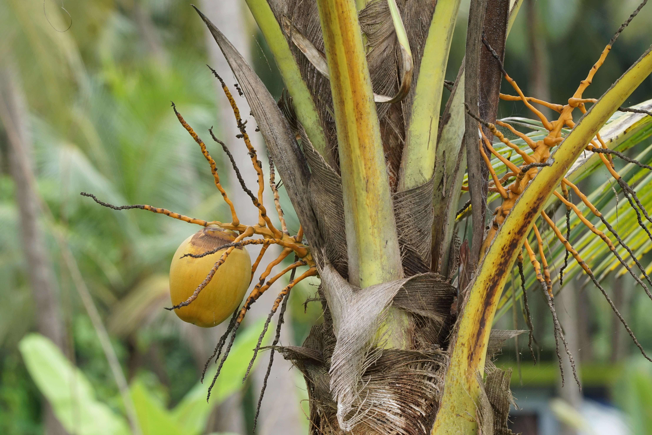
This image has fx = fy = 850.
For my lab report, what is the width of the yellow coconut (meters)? 0.17 m, roughly.
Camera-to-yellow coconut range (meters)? 1.77 m from the camera.
